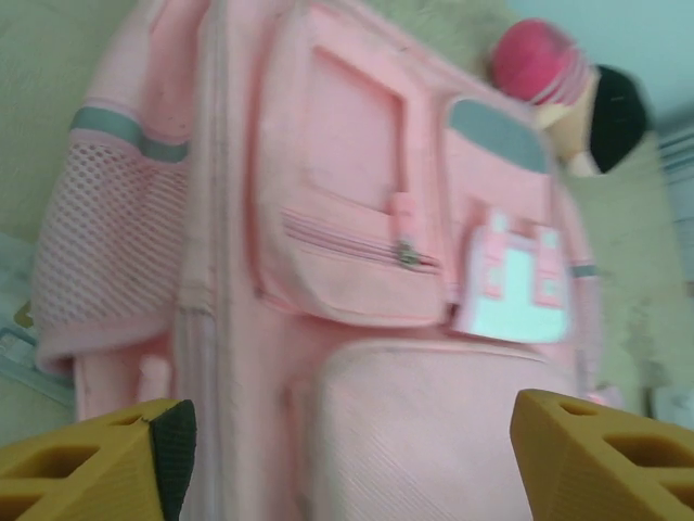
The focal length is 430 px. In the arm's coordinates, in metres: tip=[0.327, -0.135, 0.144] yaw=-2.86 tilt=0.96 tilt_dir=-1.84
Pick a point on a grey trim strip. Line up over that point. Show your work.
Grey trim strip: pixel (90, 118)
Where the gripper would land: (179, 408)
Gap right in the picture ~ -0.059 m
Gap up in the picture ~ 0.113 m
Picture right, in the arm's axes = (cos(yaw), sin(yaw)) = (cos(-2.86), sin(-2.86)) = (-0.961, -0.278)
Picture up, in the arm's axes = (-sin(yaw), cos(yaw)) = (0.278, -0.961)
Move = gap right * picture right + gap up * picture up = -0.059 * (-0.961, -0.278) + 0.113 * (0.278, -0.961) = (0.088, -0.092) m
Goal = tip + move = (0.327, -0.135) + (0.088, -0.092) = (0.415, -0.227) m
Distance to move = sqrt(0.088**2 + (-0.092)**2) = 0.127 m
Lined up to begin with (within 0.02 m)? 0.127 >= 0.02, so no
